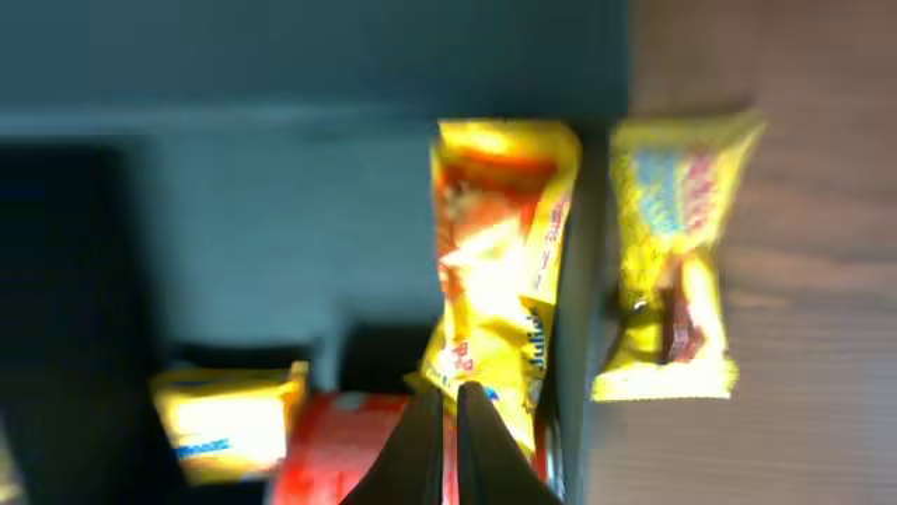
Q1. how far is the yellow snack at column 226, row 408 in front of gripper along the direction its pointing
(Unit: inches) A rough figure will do.
A1. 3 inches

Q2. You're looking through the wrist camera. How would you move to aim straight at the yellow Le-mond packet at column 677, row 156 (inches)? A rough figure will do.
A2. right by 3 inches / up by 1 inch

Q3. Distance from the jaw tips to the yellow Le-mond packet at column 677, row 156 along the approach axis (inches)? A rough figure will do.
A3. 3 inches

